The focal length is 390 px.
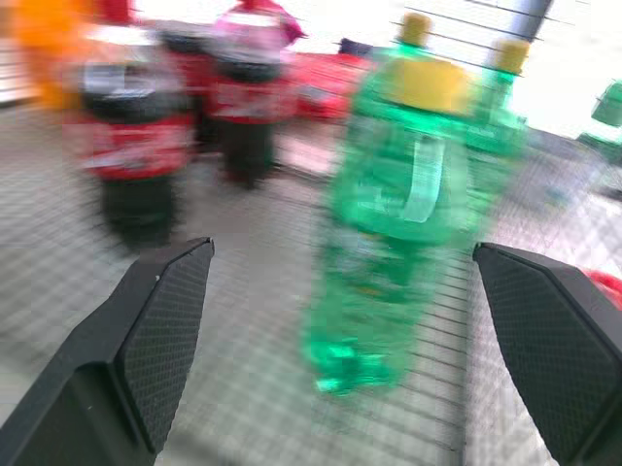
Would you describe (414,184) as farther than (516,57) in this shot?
No

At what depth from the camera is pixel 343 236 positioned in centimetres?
16.2

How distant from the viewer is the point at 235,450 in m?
0.18

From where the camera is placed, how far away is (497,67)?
26.1 cm

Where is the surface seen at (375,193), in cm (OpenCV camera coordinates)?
(2.7, -1.5, 15.0)

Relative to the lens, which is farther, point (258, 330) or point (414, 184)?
point (258, 330)

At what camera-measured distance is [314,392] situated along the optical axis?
0.705 ft

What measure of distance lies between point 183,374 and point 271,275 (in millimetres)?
205

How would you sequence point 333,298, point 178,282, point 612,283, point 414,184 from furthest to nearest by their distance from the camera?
point 612,283 → point 333,298 → point 414,184 → point 178,282

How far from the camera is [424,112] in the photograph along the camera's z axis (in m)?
0.14

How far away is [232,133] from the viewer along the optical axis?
0.32 meters

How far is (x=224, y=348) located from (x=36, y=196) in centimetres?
21.4

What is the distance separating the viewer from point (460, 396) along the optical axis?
227 mm

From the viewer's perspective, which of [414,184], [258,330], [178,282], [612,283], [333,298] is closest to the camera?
[178,282]

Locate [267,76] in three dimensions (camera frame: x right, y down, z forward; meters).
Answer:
(-0.029, -0.120, 0.293)

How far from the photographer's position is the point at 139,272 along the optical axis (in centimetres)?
7.3

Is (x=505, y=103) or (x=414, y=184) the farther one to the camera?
(x=505, y=103)

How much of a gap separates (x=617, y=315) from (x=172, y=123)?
0.730 feet

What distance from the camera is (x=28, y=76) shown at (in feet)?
1.25

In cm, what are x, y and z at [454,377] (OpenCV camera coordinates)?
(9.3, 9.1, 23.8)

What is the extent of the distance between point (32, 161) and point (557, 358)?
418mm

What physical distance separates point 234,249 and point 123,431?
241mm

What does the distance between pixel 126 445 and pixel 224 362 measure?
0.17m
